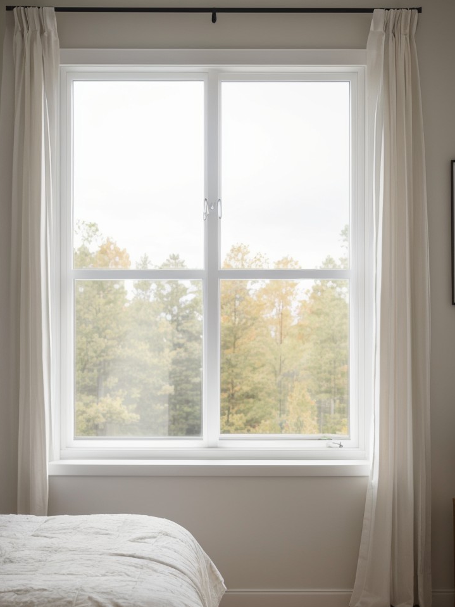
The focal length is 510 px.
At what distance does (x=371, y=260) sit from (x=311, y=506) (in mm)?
1304

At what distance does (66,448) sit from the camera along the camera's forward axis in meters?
2.76

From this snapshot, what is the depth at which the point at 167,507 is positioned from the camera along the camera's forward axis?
2.59 meters

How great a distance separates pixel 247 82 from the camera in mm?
2799

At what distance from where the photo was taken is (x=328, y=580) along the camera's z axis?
8.43 ft

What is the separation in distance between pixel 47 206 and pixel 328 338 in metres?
1.63

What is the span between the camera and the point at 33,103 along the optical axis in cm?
261

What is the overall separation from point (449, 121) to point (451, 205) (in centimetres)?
44

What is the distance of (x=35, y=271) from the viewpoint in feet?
8.48

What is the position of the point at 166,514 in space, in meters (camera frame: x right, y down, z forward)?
(-0.31, 1.06, 2.58)

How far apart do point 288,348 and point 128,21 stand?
191 cm

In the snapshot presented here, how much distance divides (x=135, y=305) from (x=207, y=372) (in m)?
0.54

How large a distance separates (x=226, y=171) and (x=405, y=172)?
93 cm

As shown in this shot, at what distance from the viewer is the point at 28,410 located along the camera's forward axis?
8.37 ft

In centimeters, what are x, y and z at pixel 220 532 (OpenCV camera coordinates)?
(-3, 115, 257)

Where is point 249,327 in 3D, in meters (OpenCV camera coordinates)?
(0.12, 0.13, 2.79)

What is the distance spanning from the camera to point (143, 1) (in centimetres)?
269

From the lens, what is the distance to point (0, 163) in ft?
8.68
